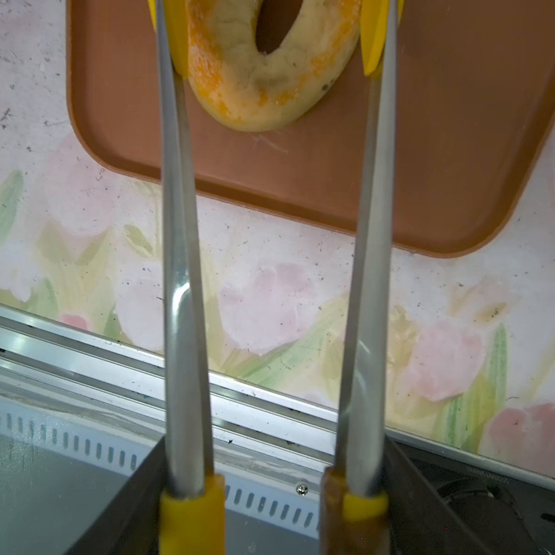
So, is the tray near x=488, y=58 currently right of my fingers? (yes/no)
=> yes
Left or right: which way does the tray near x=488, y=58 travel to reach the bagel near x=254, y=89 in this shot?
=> left
